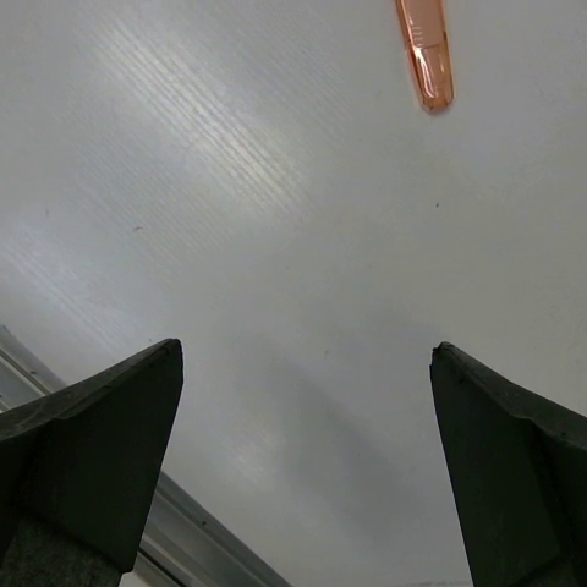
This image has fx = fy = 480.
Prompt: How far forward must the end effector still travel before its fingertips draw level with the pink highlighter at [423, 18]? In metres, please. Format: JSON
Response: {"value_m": 0.232}

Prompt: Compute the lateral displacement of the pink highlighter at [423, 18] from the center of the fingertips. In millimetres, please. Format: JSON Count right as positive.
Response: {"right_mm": 65}

